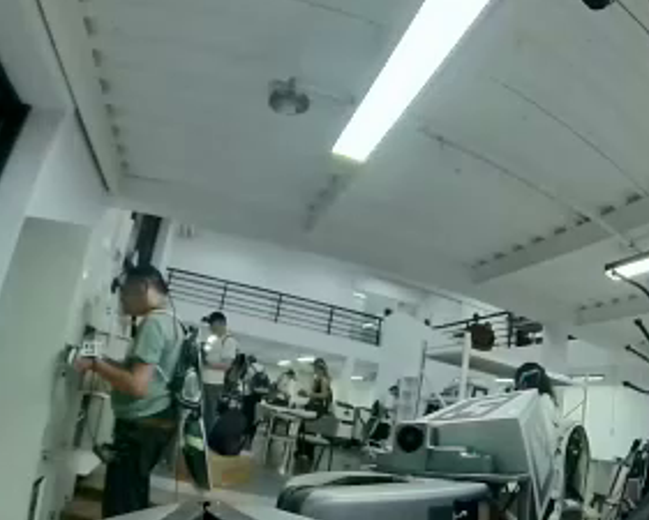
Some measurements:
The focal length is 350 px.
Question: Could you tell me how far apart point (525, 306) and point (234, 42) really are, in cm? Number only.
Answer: 402.0

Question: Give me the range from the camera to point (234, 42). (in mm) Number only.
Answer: 1748

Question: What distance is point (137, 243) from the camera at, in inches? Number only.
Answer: 159.2

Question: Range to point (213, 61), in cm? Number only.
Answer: 185.4

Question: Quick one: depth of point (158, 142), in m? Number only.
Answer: 2.483

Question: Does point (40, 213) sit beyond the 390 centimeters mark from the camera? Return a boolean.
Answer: False

